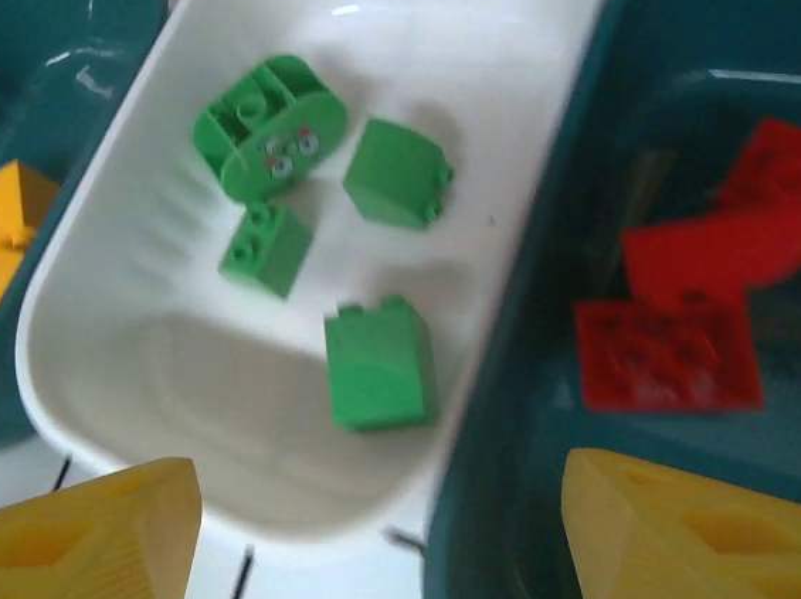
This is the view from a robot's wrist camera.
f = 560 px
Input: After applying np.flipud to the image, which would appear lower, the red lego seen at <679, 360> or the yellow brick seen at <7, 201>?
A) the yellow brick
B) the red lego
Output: A)
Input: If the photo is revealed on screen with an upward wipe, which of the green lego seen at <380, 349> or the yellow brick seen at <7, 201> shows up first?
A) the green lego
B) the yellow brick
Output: A)
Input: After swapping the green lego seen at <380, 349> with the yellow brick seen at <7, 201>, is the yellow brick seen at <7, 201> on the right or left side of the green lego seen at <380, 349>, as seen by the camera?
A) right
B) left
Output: A)
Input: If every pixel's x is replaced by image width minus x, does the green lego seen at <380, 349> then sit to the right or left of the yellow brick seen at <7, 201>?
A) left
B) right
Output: A)
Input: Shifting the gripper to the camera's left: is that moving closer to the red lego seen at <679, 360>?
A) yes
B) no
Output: B)
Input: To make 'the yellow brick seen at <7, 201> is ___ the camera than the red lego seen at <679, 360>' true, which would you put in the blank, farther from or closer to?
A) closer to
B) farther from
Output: B)
